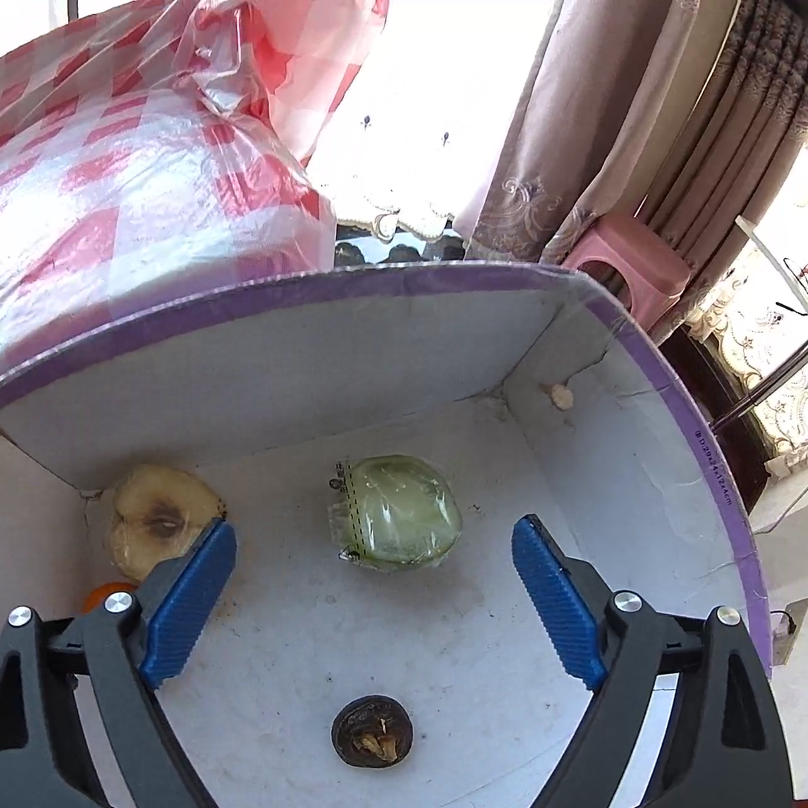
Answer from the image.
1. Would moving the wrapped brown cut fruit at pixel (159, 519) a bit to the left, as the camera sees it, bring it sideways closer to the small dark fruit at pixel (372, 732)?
no
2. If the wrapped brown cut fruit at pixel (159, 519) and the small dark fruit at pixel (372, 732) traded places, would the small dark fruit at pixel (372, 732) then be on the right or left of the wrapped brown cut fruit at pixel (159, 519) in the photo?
left
